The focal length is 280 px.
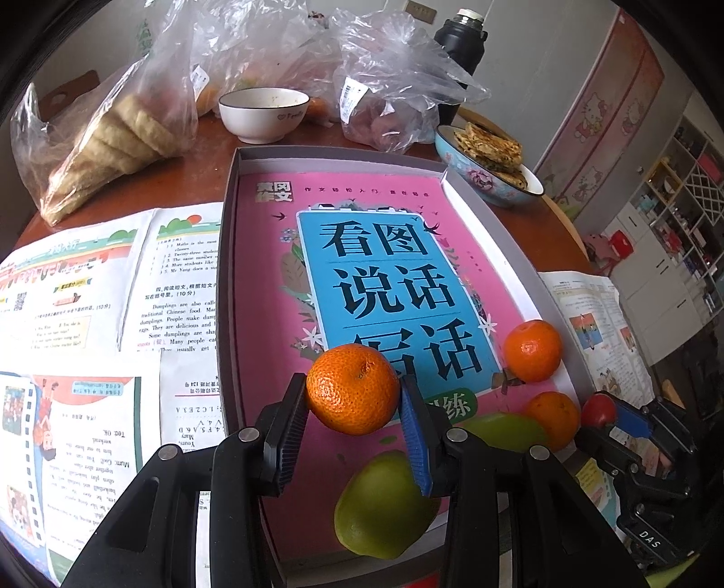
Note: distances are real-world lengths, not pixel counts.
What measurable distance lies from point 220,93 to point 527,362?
18.00 inches

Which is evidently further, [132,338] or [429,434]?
[132,338]

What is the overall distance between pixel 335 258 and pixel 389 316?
2.17 inches

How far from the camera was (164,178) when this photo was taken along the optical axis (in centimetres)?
21.9

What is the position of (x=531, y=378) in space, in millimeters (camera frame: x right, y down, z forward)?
(115, 45, 153)

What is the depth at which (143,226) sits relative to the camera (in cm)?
18.0

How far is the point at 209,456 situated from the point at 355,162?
0.872ft

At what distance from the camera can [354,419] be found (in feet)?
0.327

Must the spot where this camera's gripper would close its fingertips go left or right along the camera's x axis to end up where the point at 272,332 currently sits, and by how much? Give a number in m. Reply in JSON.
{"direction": "left", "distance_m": 0.046}

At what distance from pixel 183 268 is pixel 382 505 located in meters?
0.186

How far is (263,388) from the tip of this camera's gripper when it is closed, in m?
0.047

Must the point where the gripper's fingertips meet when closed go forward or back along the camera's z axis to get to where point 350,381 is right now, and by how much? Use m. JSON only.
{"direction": "back", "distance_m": 0.028}

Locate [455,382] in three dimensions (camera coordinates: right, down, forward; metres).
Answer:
(0.060, 0.045, 0.158)

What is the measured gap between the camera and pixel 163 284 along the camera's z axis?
0.158 m

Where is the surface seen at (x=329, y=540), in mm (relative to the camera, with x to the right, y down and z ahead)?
(-12, 107, 96)

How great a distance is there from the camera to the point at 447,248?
0.229 metres

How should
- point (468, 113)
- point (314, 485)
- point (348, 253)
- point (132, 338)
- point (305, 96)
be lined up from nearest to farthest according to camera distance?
1. point (314, 485)
2. point (132, 338)
3. point (348, 253)
4. point (305, 96)
5. point (468, 113)

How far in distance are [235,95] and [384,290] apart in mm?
333

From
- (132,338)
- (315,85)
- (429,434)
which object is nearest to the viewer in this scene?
(429,434)

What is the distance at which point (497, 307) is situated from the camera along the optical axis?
0.667ft

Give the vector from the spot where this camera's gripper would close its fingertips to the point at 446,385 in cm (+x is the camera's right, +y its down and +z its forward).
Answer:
(5.4, 1.0, 2.5)

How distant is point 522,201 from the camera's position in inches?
12.00

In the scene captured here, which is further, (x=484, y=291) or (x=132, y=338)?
(x=484, y=291)

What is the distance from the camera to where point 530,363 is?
0.488 feet

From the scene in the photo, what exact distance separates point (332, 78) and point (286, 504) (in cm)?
46.8

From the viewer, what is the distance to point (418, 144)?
380 millimetres

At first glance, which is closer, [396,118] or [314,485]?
[314,485]
